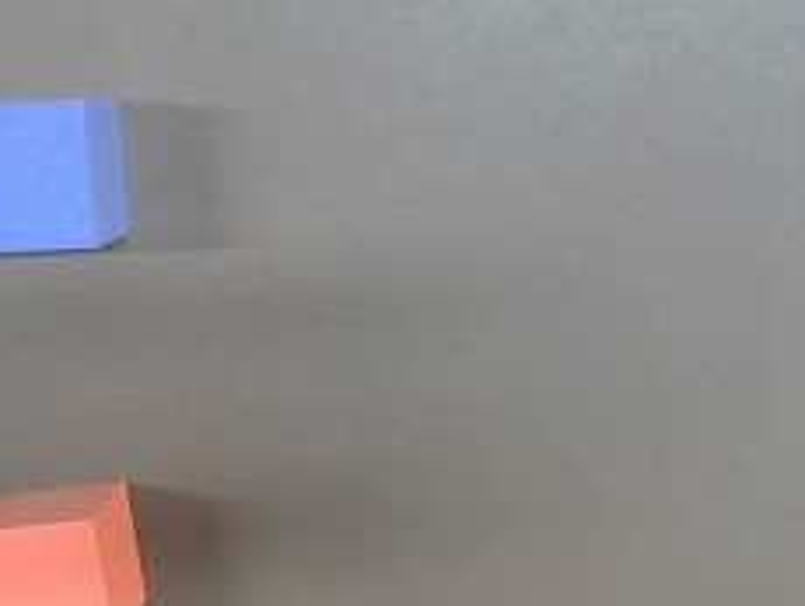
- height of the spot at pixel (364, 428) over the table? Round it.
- 0 centimeters
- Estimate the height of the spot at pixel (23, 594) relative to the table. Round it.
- 6 centimeters
